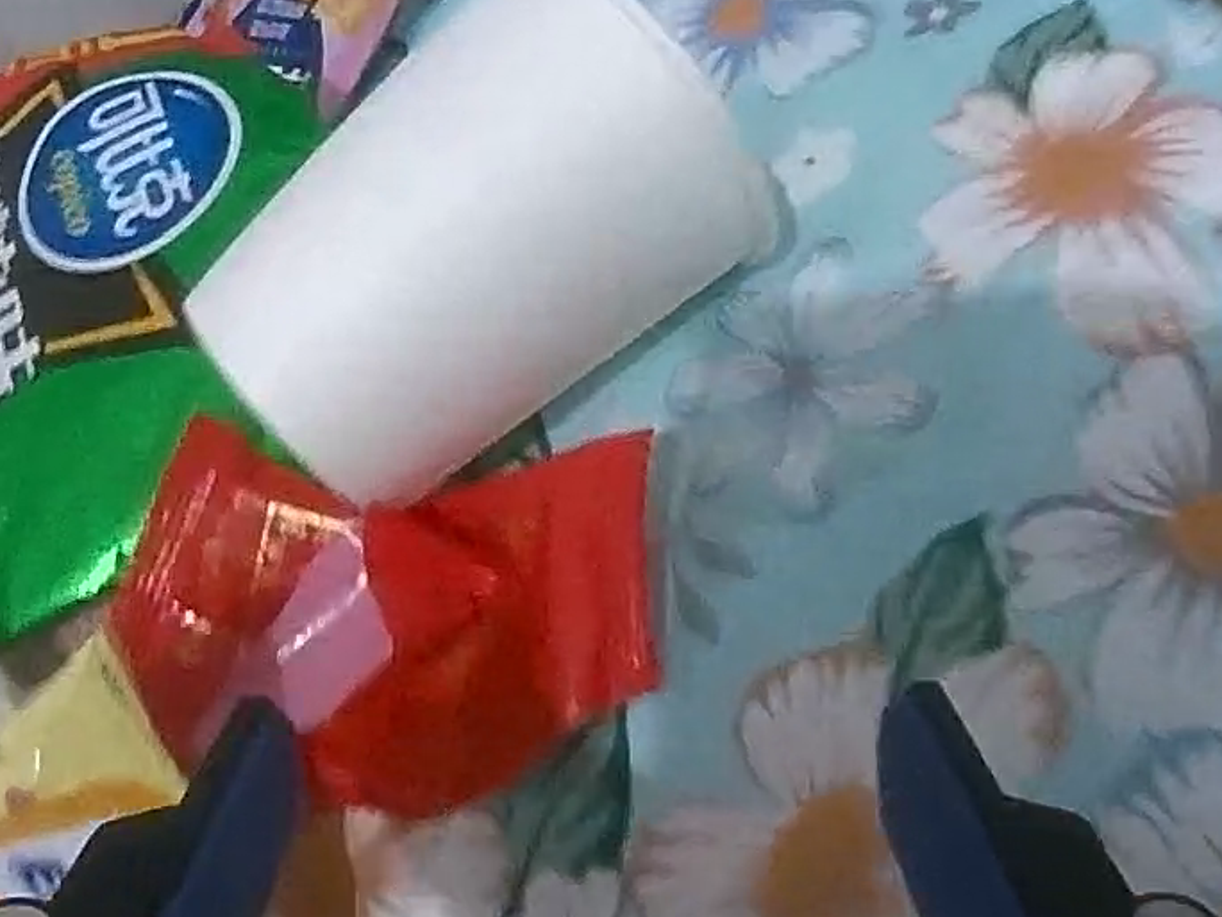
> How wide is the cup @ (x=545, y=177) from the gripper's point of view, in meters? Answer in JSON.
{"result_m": 0.057}
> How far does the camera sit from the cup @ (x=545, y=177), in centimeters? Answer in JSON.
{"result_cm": 15.7}
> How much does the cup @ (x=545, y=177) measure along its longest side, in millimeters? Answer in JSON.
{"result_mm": 82}
